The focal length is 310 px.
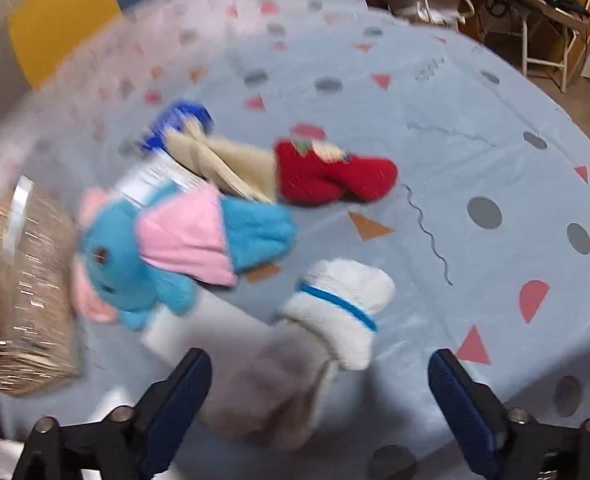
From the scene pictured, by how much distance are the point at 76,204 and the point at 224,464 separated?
0.315m

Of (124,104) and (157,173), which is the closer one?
(157,173)

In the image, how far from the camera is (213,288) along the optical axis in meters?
0.214

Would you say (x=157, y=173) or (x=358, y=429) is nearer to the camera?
(x=358, y=429)

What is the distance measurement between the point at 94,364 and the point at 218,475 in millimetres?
138

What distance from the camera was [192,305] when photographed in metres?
0.188

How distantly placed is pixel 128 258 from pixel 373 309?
0.150 m

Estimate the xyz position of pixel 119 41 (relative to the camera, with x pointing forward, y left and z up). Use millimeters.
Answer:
(511, 415, 466)

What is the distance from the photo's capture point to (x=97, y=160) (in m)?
0.326

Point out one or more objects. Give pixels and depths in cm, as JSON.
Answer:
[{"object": "grey blue-banded sock", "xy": [325, 335], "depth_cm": 15.6}, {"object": "blue plush toy", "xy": [137, 256], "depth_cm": 16.8}]

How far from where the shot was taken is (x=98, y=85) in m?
0.474

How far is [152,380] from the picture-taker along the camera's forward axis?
0.188m

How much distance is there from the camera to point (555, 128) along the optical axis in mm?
245

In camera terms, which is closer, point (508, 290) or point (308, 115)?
point (508, 290)

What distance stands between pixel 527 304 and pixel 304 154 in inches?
7.63

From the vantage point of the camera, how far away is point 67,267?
22.7 centimetres

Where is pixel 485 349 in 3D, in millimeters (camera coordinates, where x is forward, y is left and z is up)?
(162, -124, -70)

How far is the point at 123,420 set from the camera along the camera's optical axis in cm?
6.4
